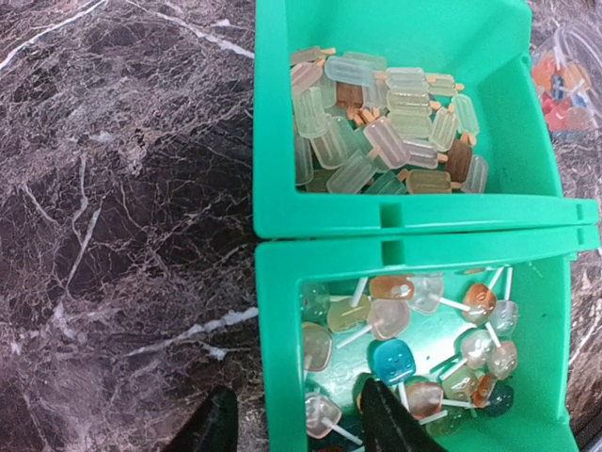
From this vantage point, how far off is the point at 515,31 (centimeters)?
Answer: 12.8 cm
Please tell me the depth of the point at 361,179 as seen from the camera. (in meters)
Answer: 0.155 m
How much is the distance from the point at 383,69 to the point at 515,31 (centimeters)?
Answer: 8.5 cm
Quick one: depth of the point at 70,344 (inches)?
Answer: 5.3 in
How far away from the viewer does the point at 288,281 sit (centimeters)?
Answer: 7.6 cm
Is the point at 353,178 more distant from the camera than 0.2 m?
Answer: no
